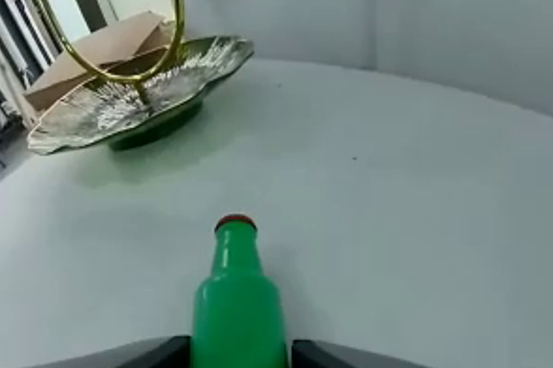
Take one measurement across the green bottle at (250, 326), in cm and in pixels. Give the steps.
Physical size ≈ 3.2 cm
Edge pixels: (194, 329), (282, 325)
Size in pixels = √((282 - 194)² + (329 - 325)²) = 88 px
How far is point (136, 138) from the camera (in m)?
0.27
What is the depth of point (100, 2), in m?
1.06
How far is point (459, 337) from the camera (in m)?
0.10
